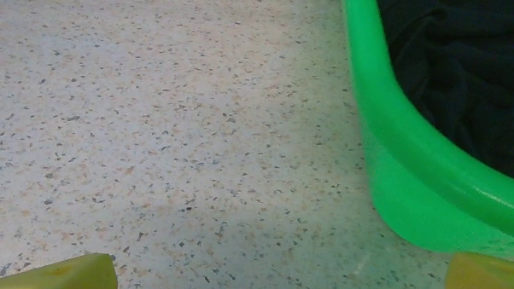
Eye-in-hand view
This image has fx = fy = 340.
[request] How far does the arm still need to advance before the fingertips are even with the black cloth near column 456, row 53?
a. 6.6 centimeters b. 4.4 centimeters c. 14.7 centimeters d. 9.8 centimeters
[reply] c. 14.7 centimeters
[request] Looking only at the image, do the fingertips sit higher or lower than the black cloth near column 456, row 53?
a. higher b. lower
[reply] b. lower
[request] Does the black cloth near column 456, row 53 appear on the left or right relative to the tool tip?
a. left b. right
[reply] b. right
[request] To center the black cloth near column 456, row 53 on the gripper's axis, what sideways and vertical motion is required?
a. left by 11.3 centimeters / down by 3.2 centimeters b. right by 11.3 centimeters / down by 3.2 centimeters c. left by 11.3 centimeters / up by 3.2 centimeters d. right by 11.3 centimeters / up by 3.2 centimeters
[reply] d. right by 11.3 centimeters / up by 3.2 centimeters
